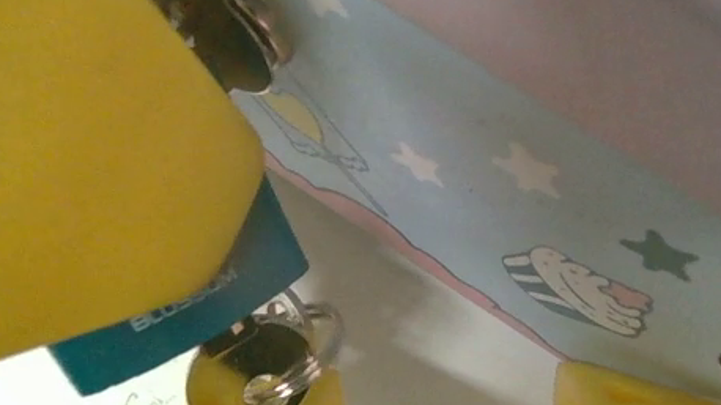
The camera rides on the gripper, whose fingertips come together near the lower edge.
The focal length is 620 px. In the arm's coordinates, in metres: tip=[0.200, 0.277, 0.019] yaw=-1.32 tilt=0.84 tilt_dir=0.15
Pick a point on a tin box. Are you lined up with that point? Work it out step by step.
Tin box: at (594, 178)
Where the gripper would land, going straight down: (441, 399)
Gap right in the image ≈ 0.007 m
Gap up in the image ≈ 0.016 m
Image right, in the arm's axes = (cos(yaw), sin(yaw)) = (cos(-1.32), sin(-1.32)) = (0.248, -0.969)
Image up, in the arm's axes = (-sin(yaw), cos(yaw)) = (0.969, 0.248)
Move = gap right × image right + gap up × image up = 0.007 × (0.248, -0.969) + 0.016 × (0.969, 0.248) = (0.017, -0.003) m
Target = tip + move = (0.200, 0.277) + (0.017, -0.003) = (0.217, 0.274) m
Length of the move = √(0.017² + (-0.003)²) = 0.017 m
Lined up (within 0.02 m)? 0.017 < 0.02, so yes
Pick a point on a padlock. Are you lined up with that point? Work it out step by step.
Padlock: at (222, 391)
Where the gripper would land, going straight down: (441, 399)
Gap right in the image ≈ -0.028 m
Gap up in the image ≈ 0.000 m
Image right, in the arm's axes = (cos(yaw), sin(yaw)) = (cos(-1.32), sin(-1.32)) = (0.248, -0.969)
Image up, in the arm's axes = (-sin(yaw), cos(yaw)) = (0.969, 0.248)
Move = gap right × image right + gap up × image up = -0.028 × (0.248, -0.969) + 0.000 × (0.969, 0.248) = (-0.007, 0.027) m
Target = tip + move = (0.200, 0.277) + (-0.007, 0.027) = (0.193, 0.304) m
Length of the move = √((-0.007)² + 0.027²) = 0.028 m
Lined up (within 0.02 m)? 0.028 ≥ 0.02, so no
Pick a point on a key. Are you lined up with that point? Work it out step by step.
Key: at (255, 380)
Where the gripper would land, going straight down: (441, 399)
Gap right in the image ≈ -0.024 m
Gap up in the image ≈ 0.001 m
Image right, in the arm's axes = (cos(yaw), sin(yaw)) = (cos(-1.32), sin(-1.32)) = (0.248, -0.969)
Image up, in the arm's axes = (-sin(yaw), cos(yaw)) = (0.969, 0.248)
Move = gap right × image right + gap up × image up = -0.024 × (0.248, -0.969) + 0.001 × (0.969, 0.248) = (-0.005, 0.024) m
Target = tip + move = (0.200, 0.277) + (-0.005, 0.024) = (0.195, 0.301) m
Length of the move = √((-0.005)² + 0.024²) = 0.025 m
Lined up (within 0.02 m)? 0.025 ≥ 0.02, so no
